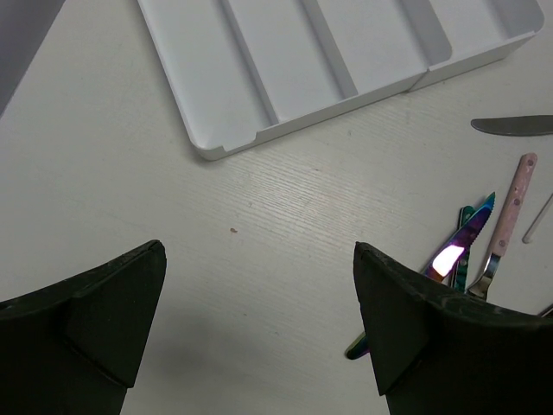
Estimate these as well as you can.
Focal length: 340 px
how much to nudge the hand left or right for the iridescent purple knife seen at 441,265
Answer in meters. right 0.171 meters
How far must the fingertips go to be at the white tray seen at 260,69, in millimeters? 251 millimeters
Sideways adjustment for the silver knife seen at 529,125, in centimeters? right 27.9 centimeters
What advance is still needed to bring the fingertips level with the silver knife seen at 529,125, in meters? 0.216 meters
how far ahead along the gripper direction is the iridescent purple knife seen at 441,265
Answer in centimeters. 8.5 centimeters
